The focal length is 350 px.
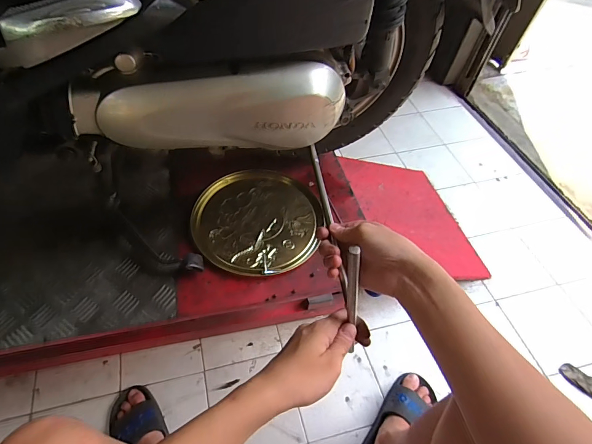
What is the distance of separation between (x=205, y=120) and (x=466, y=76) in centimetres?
151.3

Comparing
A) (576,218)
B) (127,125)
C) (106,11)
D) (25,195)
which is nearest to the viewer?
(106,11)

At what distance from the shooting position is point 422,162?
4.318 ft

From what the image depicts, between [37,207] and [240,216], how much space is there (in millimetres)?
442

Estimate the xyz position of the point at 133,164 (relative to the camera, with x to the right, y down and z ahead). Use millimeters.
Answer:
(-366, -129, 744)

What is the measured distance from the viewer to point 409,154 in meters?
1.322

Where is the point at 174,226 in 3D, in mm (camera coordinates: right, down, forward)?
(-247, 9, 677)

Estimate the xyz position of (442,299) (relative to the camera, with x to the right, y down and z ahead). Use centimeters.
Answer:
(14.0, 7.5, 35.4)

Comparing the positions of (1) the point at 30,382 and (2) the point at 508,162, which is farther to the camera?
(2) the point at 508,162

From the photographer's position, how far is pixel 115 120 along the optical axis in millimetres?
427

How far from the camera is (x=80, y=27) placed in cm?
26.0

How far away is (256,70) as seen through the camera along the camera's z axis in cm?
43.9

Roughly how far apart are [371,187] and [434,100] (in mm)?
718

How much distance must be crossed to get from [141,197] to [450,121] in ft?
4.214

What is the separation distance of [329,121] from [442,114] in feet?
3.866

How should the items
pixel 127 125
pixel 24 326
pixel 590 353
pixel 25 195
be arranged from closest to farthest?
pixel 127 125 → pixel 24 326 → pixel 25 195 → pixel 590 353

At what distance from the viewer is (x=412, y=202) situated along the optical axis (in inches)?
44.84

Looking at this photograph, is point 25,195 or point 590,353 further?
point 590,353

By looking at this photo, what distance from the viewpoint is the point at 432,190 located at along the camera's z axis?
1.238 meters

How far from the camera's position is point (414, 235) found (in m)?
0.981

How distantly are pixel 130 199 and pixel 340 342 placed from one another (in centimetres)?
54.5

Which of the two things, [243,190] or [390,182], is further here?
[390,182]

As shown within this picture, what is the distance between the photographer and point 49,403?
0.757 m
